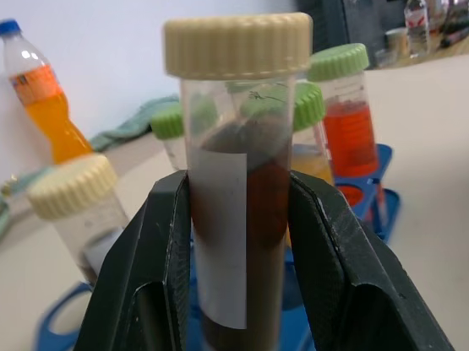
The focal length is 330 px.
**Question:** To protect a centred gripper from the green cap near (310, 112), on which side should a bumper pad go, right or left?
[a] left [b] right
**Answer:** b

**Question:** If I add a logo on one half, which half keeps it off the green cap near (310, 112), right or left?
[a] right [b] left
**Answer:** b

